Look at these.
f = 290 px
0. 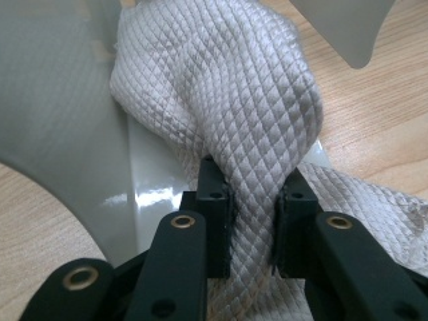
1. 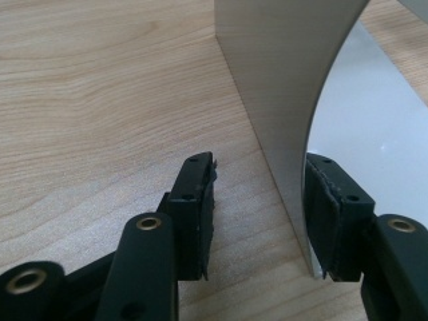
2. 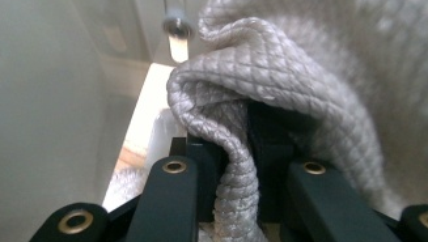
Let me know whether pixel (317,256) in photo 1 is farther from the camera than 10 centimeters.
no
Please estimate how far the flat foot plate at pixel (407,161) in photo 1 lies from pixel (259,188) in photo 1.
approximately 6.6 centimeters
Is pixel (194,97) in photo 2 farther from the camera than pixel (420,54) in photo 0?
no
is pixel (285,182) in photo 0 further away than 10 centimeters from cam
no
